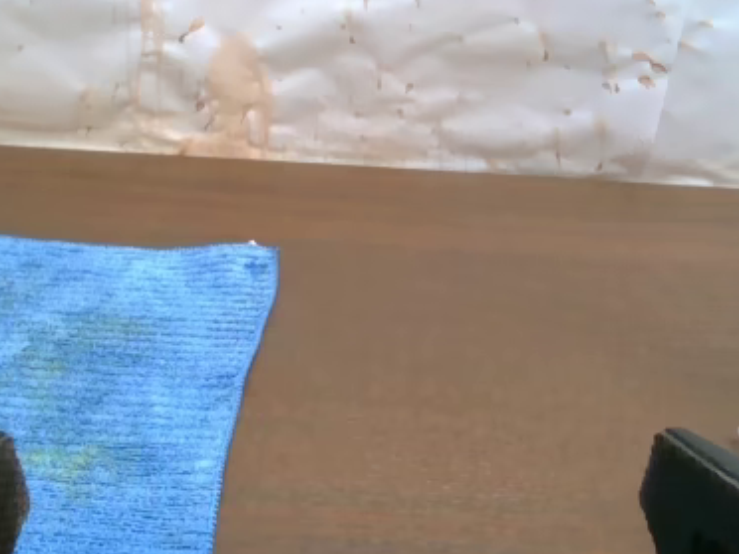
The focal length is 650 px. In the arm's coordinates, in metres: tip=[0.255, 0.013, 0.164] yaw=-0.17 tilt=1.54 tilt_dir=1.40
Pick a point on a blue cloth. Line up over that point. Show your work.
Blue cloth: pixel (64, 342)
Going straight down, the gripper lands: below the image
Gap right in the image ≈ -0.157 m
Gap up in the image ≈ 0.225 m
Image right, in the arm's axes = (cos(yaw), sin(yaw)) = (cos(-0.17), sin(-0.17)) = (0.986, -0.169)
Image up, in the arm's axes = (-sin(yaw), cos(yaw)) = (0.169, 0.986)
Move = gap right × image right + gap up × image up = -0.157 × (0.986, -0.169) + 0.225 × (0.169, 0.986) = (-0.117, 0.248) m
New position = tip + move = (0.255, 0.013) + (-0.117, 0.248) = (0.138, 0.261) m
Length of the move = √((-0.117)² + 0.248²) = 0.274 m
Lined up already (within 0.02 m)? 0.274 ≥ 0.02, so no
